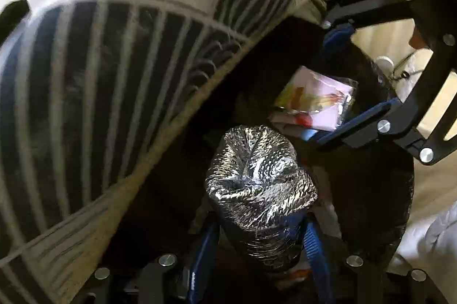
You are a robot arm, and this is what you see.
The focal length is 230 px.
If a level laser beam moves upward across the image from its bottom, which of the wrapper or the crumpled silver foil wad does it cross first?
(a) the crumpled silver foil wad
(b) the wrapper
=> (a) the crumpled silver foil wad
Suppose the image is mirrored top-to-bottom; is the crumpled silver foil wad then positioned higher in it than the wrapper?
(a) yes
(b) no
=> (a) yes
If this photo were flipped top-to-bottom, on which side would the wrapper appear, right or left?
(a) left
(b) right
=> (b) right
